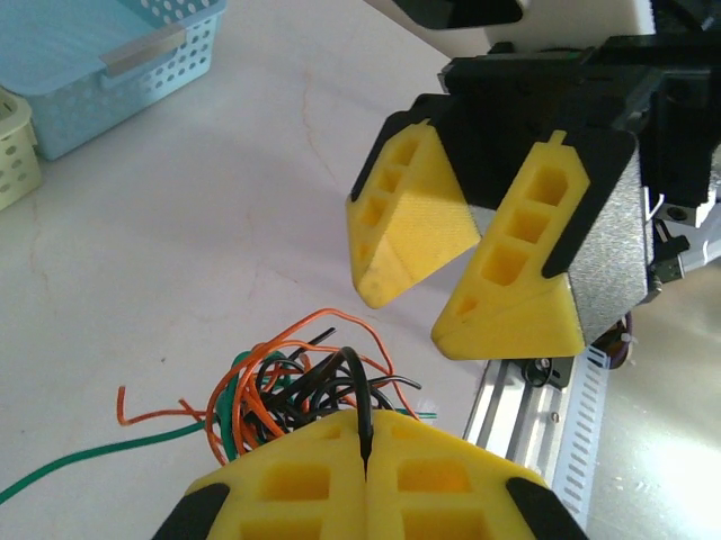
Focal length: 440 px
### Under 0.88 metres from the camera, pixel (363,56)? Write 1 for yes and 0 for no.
1

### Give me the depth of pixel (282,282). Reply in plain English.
Its depth is about 0.387 metres.

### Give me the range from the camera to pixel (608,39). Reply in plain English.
It's roughly 0.132 metres from the lens.

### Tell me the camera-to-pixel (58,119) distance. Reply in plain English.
About 0.327 metres from the camera.

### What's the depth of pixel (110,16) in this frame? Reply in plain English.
Looks like 0.452 metres.

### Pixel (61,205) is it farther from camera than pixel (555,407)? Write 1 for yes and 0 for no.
0

